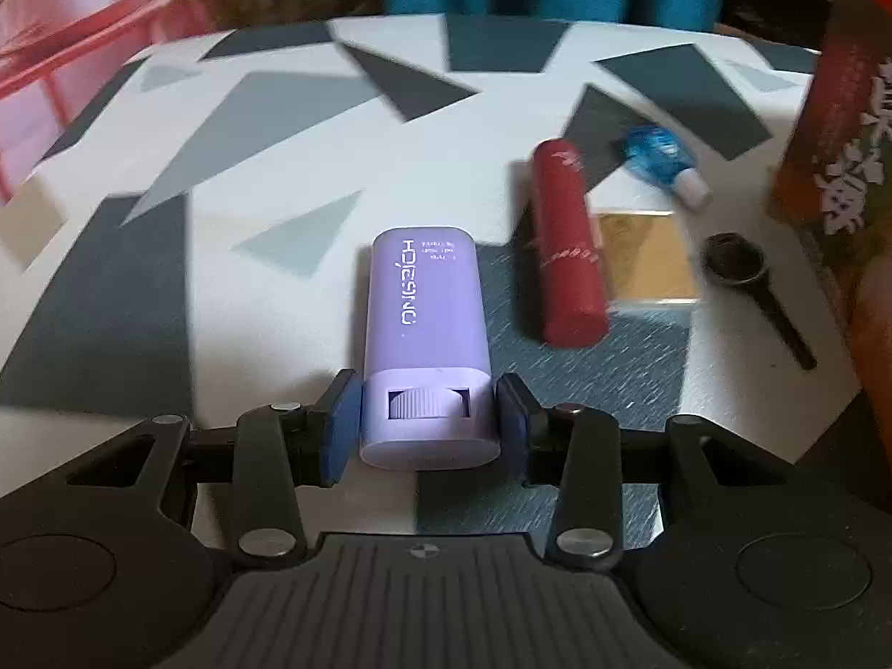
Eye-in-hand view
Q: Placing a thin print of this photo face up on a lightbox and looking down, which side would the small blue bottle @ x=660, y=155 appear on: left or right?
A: right
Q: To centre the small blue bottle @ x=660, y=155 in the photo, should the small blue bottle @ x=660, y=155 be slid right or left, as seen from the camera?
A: left
